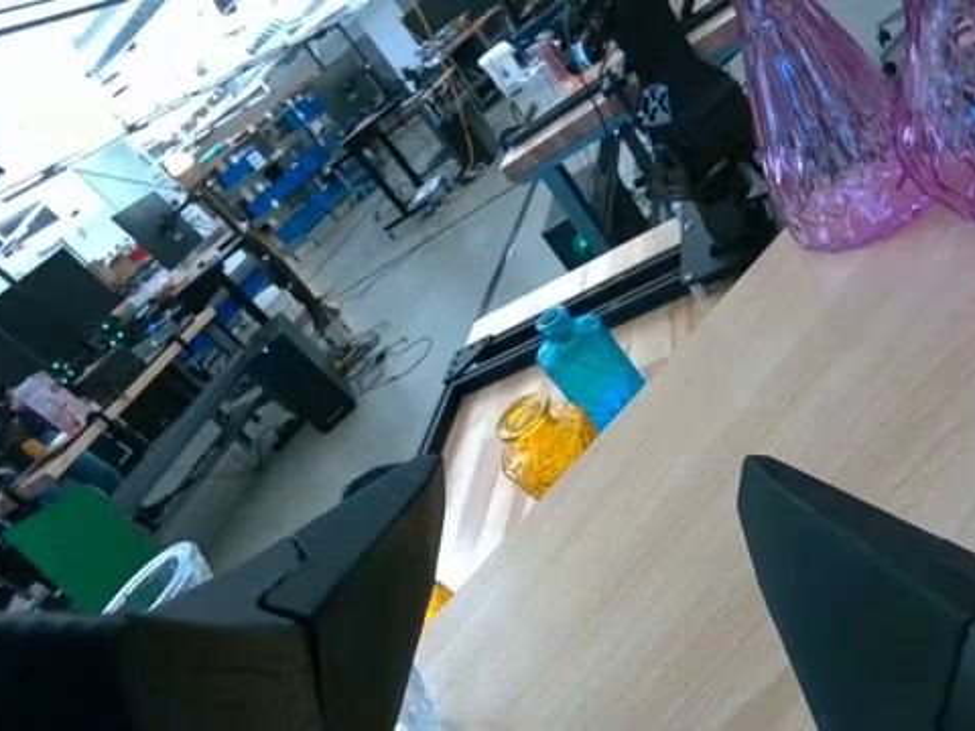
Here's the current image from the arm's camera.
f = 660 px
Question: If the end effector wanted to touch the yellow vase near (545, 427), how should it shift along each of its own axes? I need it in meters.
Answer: The fingertips will meet the yellow vase near (545, 427) after a gripper-frame move of 0.009 meters left, 0.137 meters down and 0.318 meters forward.

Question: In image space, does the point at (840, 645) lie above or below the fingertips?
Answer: In the shot, the point at (840, 645) is below the fingertips.

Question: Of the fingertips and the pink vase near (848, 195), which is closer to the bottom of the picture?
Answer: The fingertips are nearer the bottom of the picture than the pink vase near (848, 195).

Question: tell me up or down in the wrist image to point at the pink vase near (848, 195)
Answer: To point straight at the pink vase near (848, 195), the robot's hand shifts in its camera picture up.

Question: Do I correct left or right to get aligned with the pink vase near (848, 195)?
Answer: The lateral correction needed for the pink vase near (848, 195) is to the right.

